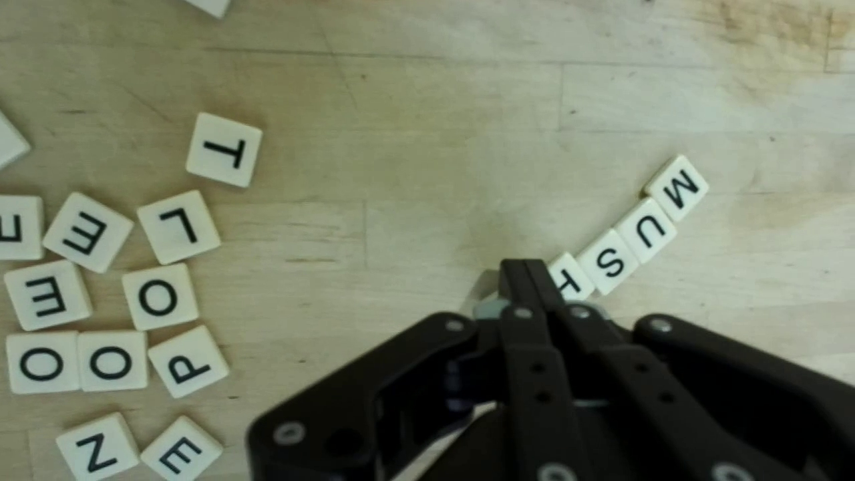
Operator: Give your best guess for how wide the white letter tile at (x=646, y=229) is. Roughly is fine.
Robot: 2cm
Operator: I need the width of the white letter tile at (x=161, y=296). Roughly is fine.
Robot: 2cm
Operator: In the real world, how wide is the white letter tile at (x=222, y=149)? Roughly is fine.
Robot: 2cm
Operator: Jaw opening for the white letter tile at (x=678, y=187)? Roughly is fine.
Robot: 2cm
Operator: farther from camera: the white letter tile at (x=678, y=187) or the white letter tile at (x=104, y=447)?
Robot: the white letter tile at (x=678, y=187)
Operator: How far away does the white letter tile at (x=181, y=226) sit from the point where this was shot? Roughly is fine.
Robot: 15cm
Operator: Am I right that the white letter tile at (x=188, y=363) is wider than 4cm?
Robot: no
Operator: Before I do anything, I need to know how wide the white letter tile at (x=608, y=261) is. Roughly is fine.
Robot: 2cm
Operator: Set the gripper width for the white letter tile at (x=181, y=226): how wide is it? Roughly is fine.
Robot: 2cm
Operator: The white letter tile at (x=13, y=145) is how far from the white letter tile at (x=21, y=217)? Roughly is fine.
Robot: 2cm
